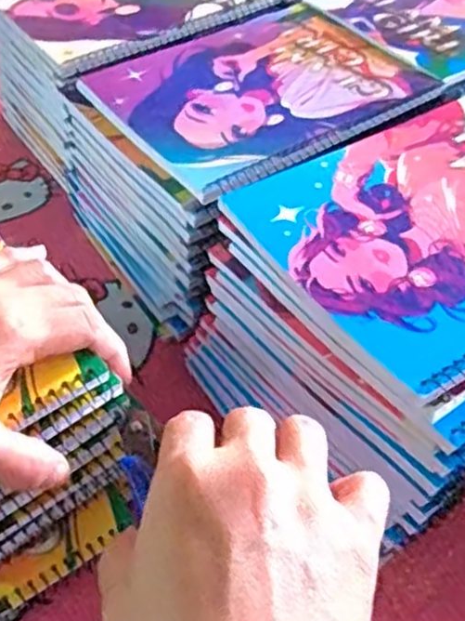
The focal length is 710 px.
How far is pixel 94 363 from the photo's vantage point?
30.9 centimetres

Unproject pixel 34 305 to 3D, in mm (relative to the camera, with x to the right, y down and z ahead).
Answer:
(-84, -2, 296)

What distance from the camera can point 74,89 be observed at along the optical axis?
18.20 inches

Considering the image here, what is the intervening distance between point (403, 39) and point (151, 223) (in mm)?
234

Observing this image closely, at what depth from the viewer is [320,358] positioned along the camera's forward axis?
1.135ft

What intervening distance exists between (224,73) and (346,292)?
0.208 m

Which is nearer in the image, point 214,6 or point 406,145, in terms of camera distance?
point 406,145

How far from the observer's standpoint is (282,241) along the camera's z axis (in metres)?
0.357

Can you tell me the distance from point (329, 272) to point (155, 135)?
0.151 metres

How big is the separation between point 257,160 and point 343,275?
10.2 cm

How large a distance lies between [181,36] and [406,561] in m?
0.375

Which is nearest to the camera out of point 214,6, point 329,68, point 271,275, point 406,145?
point 271,275

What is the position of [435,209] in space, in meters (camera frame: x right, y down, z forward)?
(0.108, -0.054, 0.381)

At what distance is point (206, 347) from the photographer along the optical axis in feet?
1.371

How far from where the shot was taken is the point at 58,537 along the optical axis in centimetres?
35.8

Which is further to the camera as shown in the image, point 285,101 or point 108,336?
point 285,101

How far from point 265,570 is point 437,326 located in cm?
16.3

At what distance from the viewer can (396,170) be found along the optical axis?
399 millimetres

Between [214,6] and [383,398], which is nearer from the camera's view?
[383,398]

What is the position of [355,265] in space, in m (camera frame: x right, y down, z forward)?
(0.060, -0.023, 0.350)

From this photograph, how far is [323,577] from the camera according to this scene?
0.209m

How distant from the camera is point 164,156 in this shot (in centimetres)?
41.3

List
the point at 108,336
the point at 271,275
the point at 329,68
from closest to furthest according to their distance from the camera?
the point at 108,336 → the point at 271,275 → the point at 329,68
